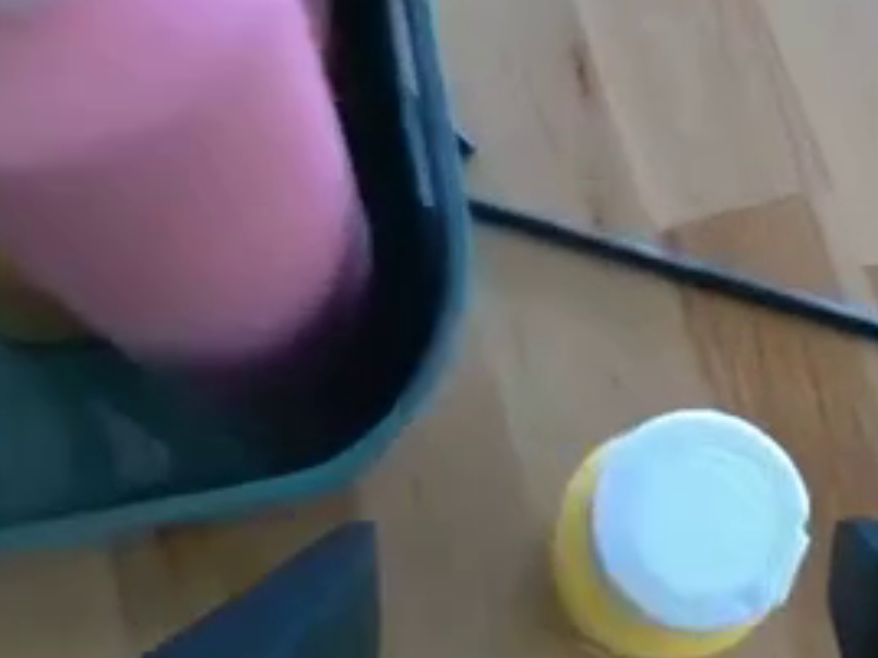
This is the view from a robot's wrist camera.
Ignoring the half of the frame that the white cap seen at (696, 495) is missing from, which half remains to look at, right or left?
(1) right (2) left
1
Sorting detections by x descending, would the white cap seen at (696, 495) come before or after an object sitting exactly at the image centre?
(1) before (2) after
1
